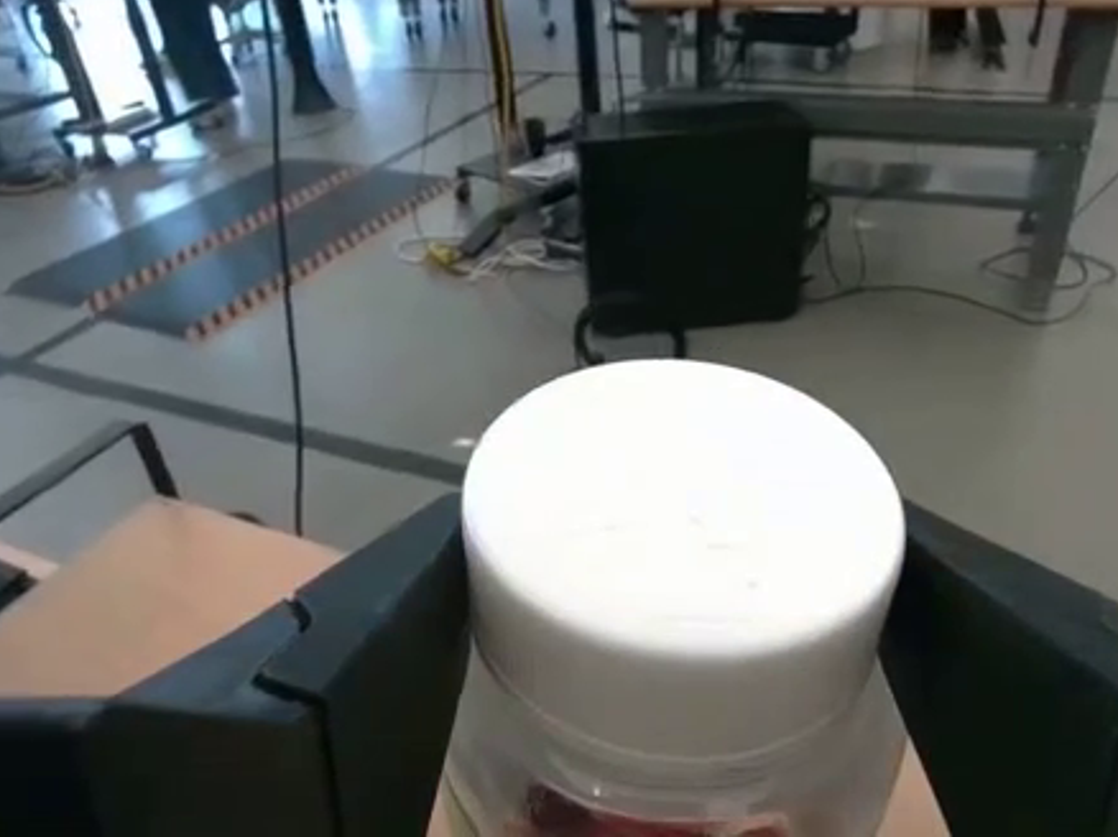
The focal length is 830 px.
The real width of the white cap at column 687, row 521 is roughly 4.4 centimetres.
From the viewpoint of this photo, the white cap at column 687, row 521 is 8.8 centimetres away.
